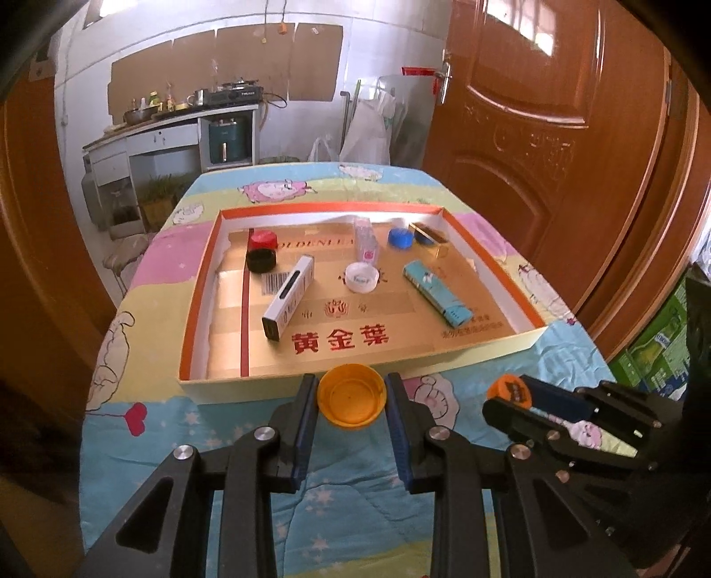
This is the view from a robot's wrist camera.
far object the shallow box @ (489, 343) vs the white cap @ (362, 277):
the white cap
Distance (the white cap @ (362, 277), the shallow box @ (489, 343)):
12.3 cm
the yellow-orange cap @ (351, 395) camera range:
11.8 cm
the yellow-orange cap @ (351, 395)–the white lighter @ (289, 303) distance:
10.8 cm
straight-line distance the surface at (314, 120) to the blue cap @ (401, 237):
184.4 cm
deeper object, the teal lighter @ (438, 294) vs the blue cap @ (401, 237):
the blue cap
